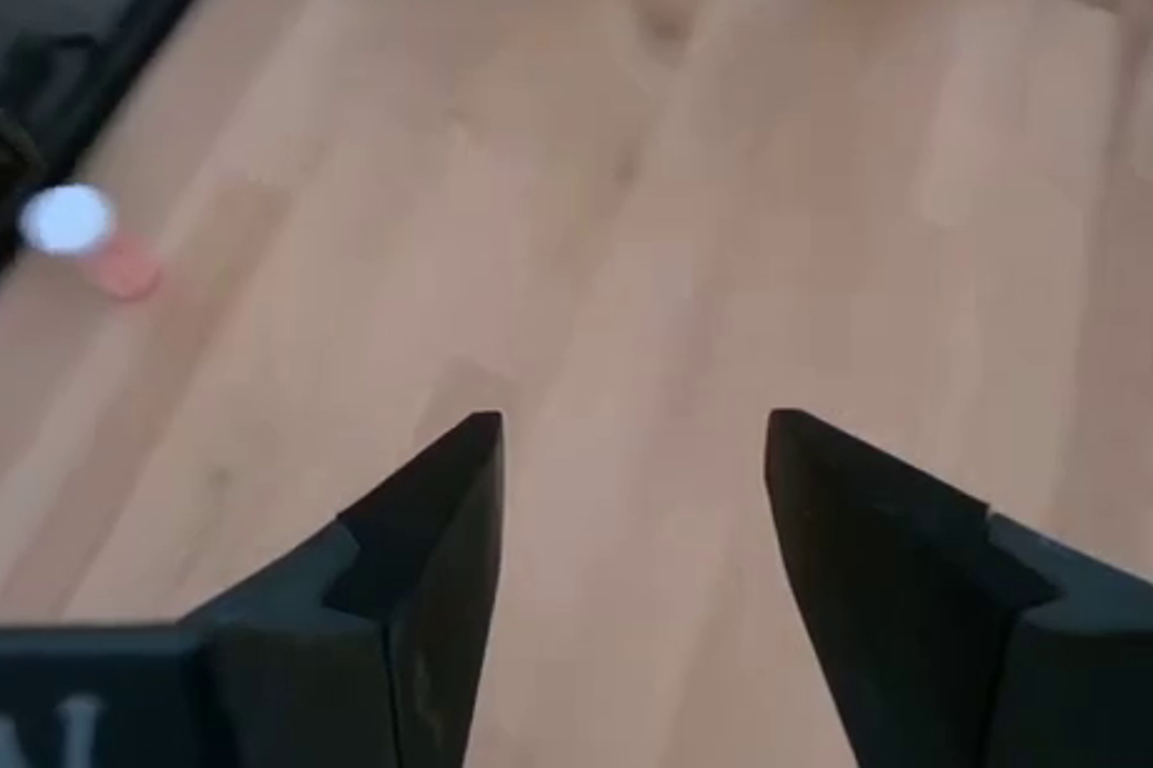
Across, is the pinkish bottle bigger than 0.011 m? yes
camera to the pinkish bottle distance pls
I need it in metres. roughly 0.294 m
